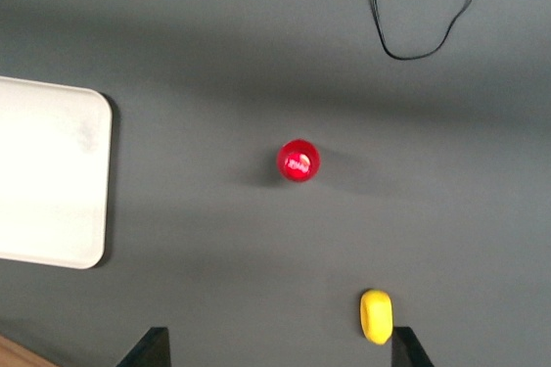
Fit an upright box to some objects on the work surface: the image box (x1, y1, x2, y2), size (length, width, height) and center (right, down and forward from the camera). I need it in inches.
1. red ball: [277, 139, 320, 182], [1.8, 1.7, 7.4], [1.2, -1.2, 18.2] in

